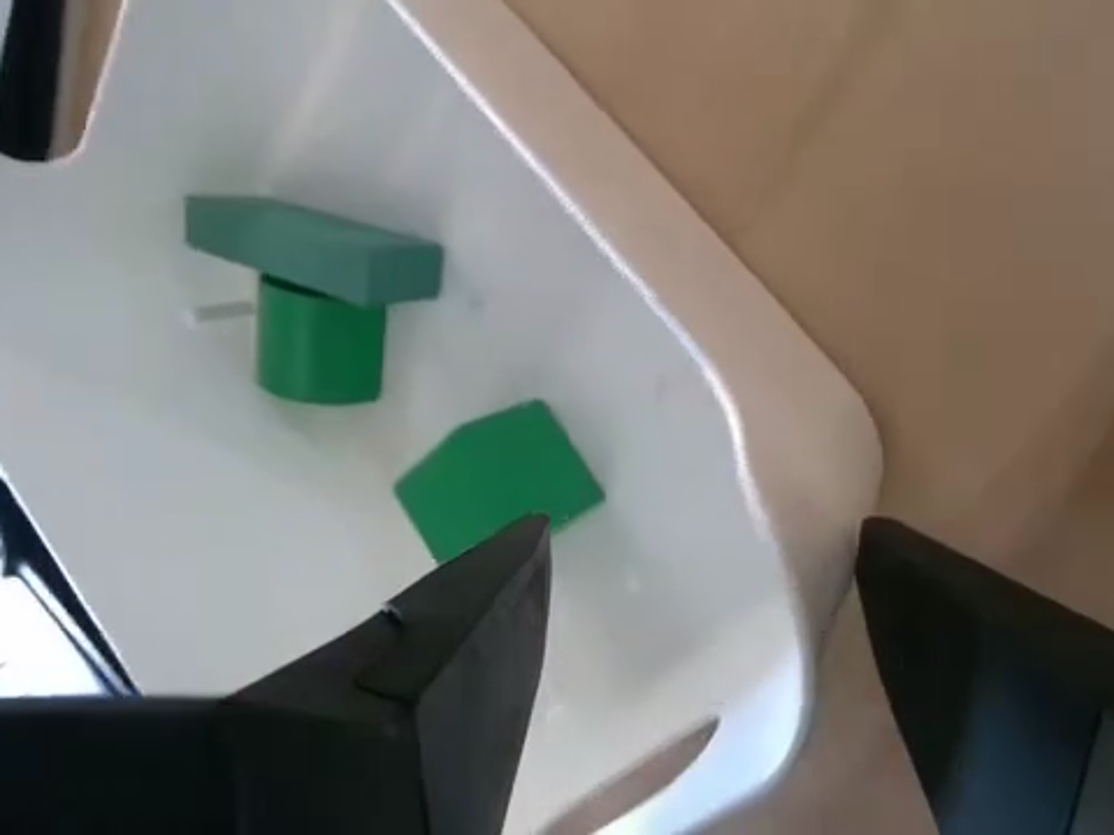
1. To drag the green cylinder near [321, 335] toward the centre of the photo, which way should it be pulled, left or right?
Right
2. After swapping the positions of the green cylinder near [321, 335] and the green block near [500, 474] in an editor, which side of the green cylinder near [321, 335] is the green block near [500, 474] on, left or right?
Left
